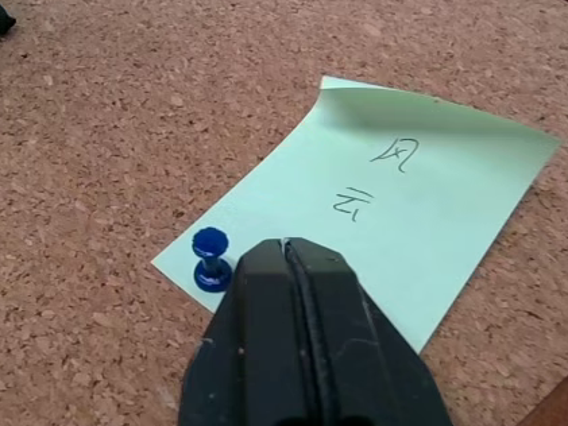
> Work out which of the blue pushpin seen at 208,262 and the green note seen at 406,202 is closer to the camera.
The blue pushpin.
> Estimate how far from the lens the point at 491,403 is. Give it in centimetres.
Maybe 9.6 centimetres.
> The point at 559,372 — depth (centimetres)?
10.1 centimetres.
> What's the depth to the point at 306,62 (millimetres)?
150 millimetres from the camera.
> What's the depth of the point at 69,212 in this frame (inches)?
Depth: 4.4 inches.
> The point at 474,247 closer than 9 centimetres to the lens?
nope
